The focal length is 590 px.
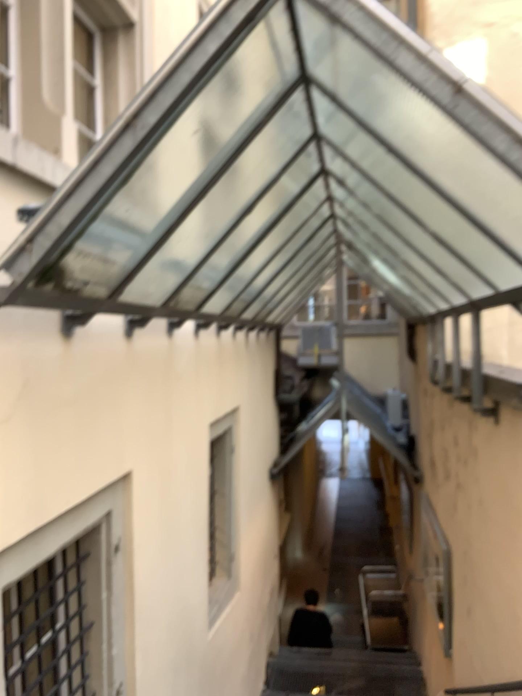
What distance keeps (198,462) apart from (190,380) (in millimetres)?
600

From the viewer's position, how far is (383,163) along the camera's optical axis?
2.24 m

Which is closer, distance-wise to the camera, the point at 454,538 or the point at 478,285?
the point at 478,285

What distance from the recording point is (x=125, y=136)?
154cm

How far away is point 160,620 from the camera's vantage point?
128 inches

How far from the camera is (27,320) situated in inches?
76.2

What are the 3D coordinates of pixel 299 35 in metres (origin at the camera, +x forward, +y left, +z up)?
(1.75, -0.11, 0.93)

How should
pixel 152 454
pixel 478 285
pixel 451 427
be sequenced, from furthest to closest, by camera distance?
1. pixel 451 427
2. pixel 152 454
3. pixel 478 285

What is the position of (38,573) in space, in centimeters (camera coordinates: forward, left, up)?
(223, 85, -86)

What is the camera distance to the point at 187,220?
2318 mm

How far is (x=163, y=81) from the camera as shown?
4.92 ft

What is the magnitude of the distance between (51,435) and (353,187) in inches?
69.8

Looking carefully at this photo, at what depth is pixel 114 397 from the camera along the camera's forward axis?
104 inches

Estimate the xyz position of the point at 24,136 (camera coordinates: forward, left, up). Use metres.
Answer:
(2.32, 0.94, 0.83)

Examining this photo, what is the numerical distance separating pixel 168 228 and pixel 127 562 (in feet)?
5.50

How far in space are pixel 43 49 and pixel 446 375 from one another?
3.27m

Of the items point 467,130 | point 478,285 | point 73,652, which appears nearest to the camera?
point 467,130

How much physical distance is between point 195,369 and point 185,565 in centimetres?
126

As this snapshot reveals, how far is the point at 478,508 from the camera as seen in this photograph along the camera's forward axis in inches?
141

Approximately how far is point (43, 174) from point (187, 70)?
681mm

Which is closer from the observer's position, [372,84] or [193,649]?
[372,84]

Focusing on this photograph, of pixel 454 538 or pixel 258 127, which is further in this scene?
pixel 454 538

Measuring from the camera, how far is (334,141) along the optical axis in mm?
2541
